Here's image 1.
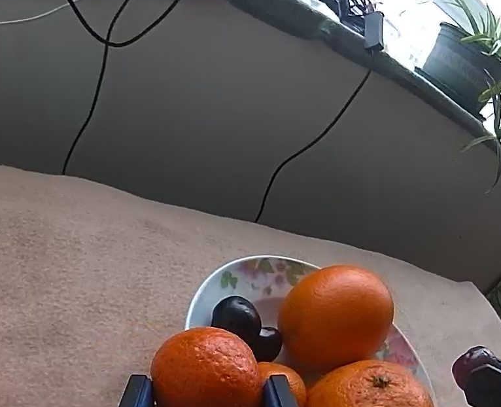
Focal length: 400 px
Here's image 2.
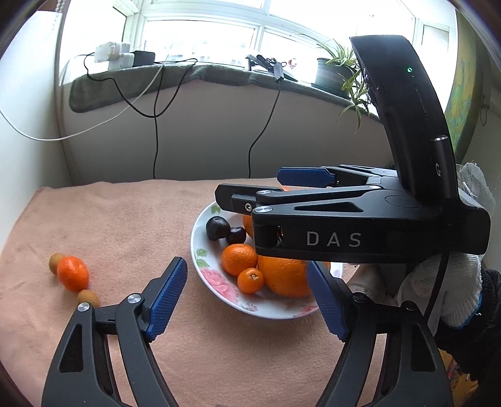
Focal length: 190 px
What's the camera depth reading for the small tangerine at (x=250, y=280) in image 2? 16.3 cm.
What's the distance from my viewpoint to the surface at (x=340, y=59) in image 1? 43.7 cm.
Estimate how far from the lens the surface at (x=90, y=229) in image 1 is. 25.1 cm.
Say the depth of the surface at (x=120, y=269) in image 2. 17.7 cm.
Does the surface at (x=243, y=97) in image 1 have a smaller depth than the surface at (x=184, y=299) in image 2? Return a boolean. False
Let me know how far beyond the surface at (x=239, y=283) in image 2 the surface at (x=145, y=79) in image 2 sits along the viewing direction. 12.1 cm.
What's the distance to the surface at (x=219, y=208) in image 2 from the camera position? 24.4 cm.
